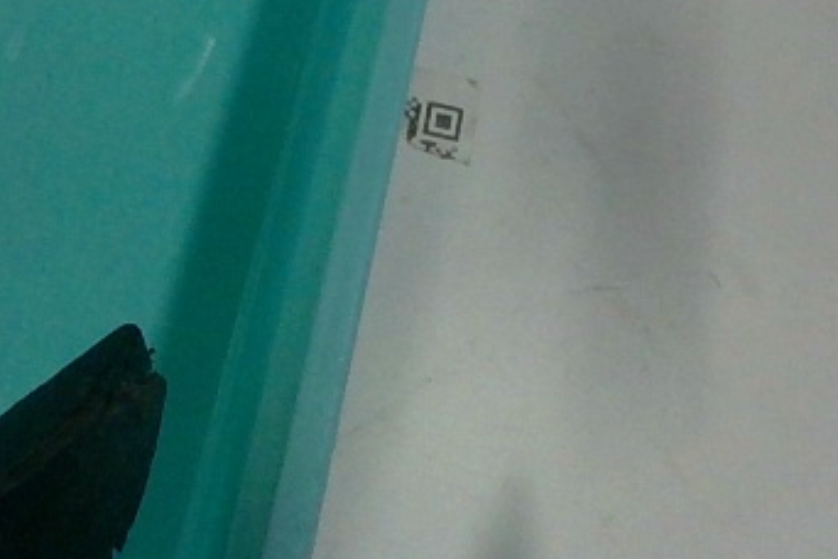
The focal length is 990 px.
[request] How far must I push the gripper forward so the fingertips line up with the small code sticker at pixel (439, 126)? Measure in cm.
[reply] 10.3 centimetres.
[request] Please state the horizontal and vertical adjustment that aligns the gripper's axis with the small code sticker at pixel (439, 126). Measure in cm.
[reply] Left: 1.8 centimetres, down: 2.9 centimetres.
